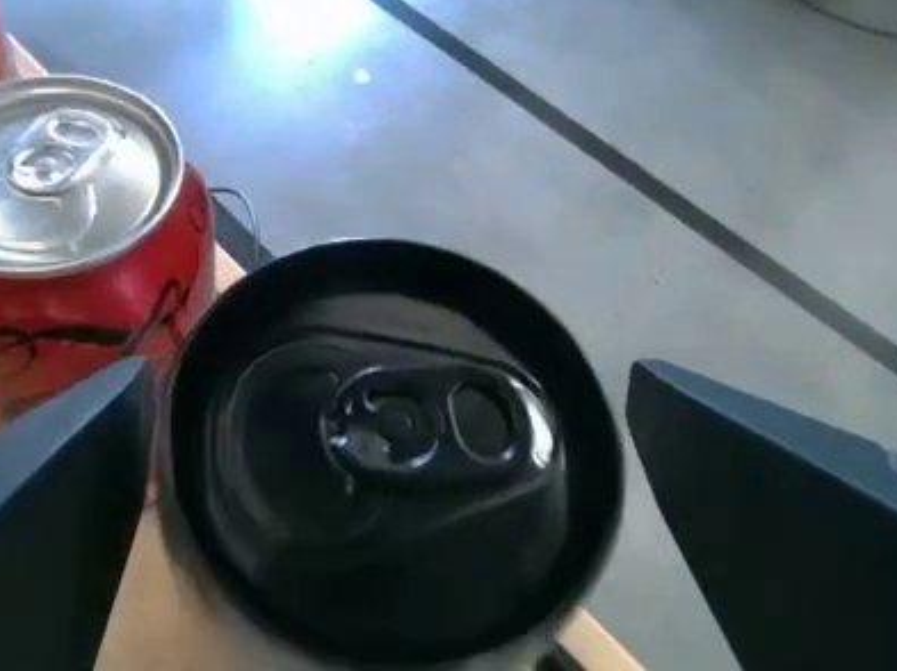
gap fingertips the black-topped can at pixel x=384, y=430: 0.022 m
